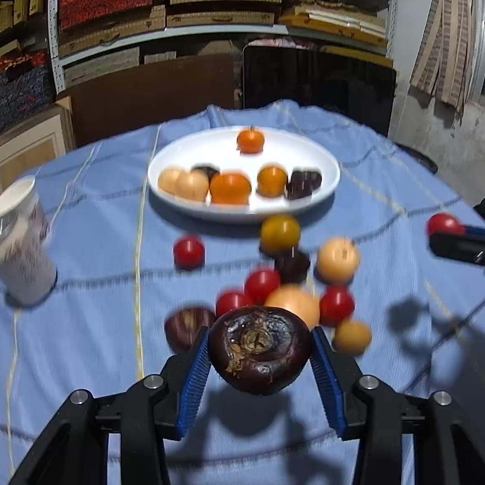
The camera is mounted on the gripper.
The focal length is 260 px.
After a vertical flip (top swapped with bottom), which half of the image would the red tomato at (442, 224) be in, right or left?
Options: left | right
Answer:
right
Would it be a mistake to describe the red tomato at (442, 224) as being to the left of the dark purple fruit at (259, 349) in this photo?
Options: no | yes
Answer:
yes
